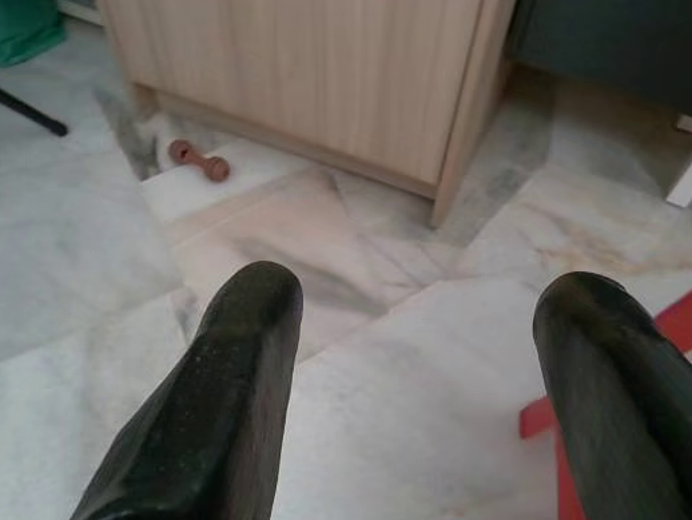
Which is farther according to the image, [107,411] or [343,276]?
[343,276]

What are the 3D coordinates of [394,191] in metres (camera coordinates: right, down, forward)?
(0.083, -0.114, 0.927)

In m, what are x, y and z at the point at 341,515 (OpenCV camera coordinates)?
(-0.005, 0.290, 0.608)

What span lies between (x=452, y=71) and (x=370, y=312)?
33.8 cm

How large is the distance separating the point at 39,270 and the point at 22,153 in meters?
0.252

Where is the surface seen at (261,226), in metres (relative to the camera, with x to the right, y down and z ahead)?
(-0.131, -0.051, 0.864)

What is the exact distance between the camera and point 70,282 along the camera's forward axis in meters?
0.791

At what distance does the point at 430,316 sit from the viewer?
77.9 centimetres

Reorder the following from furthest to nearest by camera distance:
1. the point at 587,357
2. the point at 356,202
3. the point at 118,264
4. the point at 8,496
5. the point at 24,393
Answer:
1. the point at 356,202
2. the point at 118,264
3. the point at 24,393
4. the point at 8,496
5. the point at 587,357

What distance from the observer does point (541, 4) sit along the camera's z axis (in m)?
0.721

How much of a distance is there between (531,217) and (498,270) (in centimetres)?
13.6

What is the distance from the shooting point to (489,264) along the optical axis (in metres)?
0.842

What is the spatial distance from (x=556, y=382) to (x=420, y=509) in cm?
58.6

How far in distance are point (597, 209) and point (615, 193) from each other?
0.200ft

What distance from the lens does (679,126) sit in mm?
1082

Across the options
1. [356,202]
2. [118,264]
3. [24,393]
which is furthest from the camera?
[356,202]

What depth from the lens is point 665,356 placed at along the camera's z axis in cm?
6.9

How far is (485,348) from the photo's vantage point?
75.0cm

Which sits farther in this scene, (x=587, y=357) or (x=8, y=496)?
(x=8, y=496)

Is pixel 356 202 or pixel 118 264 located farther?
pixel 356 202

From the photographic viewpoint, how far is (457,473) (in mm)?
641

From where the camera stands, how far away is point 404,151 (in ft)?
2.602

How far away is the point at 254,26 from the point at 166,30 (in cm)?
15.7
